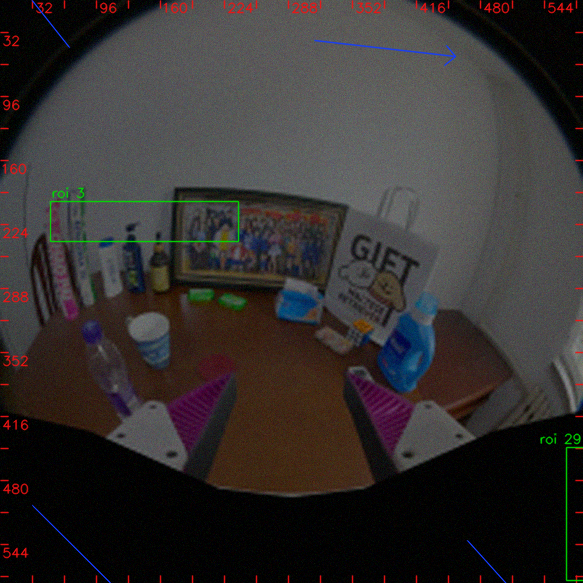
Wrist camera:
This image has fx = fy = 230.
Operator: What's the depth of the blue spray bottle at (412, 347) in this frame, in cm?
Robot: About 45.5 cm
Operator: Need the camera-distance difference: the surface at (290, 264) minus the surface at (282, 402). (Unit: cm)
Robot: About 37.3 cm
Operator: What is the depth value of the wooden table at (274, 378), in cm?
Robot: About 48.3 cm
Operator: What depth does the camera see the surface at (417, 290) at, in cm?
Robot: About 51.9 cm
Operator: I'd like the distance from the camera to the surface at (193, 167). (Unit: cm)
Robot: About 64.9 cm
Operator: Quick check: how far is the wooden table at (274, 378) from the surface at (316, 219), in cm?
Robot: About 54.2 cm
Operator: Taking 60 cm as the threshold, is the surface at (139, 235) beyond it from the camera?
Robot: Yes
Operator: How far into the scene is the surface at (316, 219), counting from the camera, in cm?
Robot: About 76.9 cm
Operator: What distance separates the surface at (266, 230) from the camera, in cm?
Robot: About 74.9 cm
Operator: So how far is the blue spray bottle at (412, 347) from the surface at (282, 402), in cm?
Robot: About 31.1 cm
